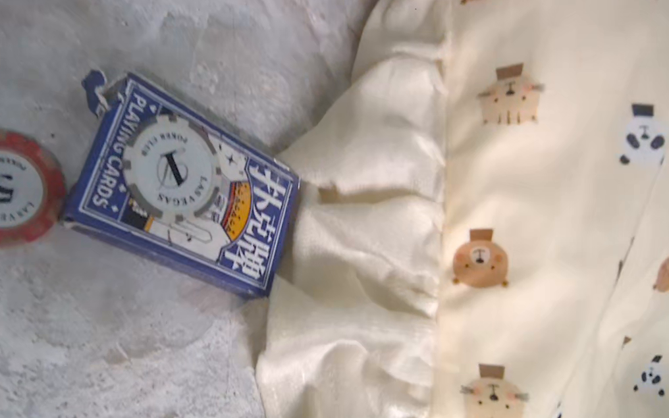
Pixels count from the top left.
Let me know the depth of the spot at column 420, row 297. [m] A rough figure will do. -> 0.23 m
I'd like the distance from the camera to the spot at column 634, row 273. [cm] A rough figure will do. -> 27 cm
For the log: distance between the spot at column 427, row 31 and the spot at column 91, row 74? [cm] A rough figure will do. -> 18 cm
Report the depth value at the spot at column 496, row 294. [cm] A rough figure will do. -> 23 cm
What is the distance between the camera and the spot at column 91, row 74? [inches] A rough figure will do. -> 6 in
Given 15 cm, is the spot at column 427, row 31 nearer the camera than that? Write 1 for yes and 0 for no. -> 0
